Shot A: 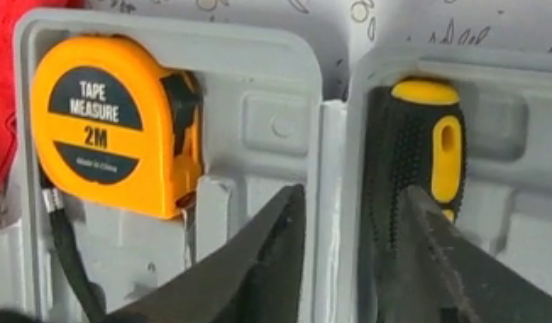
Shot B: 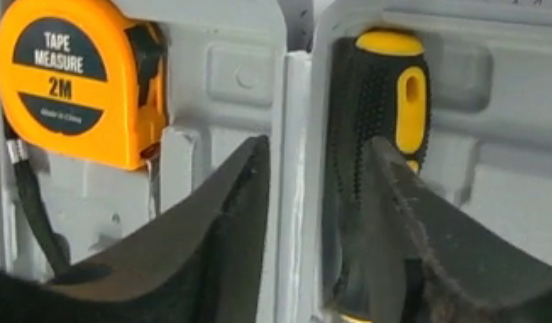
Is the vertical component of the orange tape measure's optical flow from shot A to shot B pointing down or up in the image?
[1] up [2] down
1
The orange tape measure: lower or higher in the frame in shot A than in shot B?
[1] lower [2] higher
1
